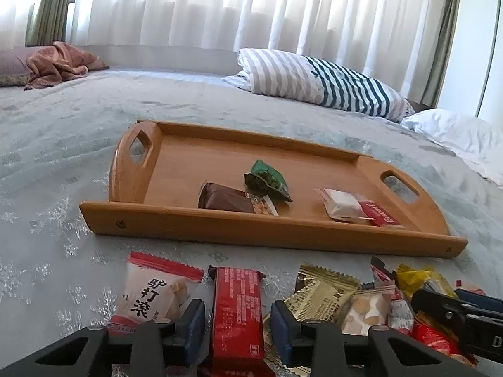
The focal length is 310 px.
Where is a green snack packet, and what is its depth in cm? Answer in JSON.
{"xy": [263, 179], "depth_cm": 29.2}
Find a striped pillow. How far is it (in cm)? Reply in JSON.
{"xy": [273, 73], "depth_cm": 111.7}
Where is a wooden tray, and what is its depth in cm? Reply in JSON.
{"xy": [153, 192], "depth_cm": 27.3}
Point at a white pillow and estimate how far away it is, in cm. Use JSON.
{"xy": [486, 149], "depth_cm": 92.6}
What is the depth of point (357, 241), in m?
0.250
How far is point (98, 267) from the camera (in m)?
0.186
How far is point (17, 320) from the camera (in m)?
0.133
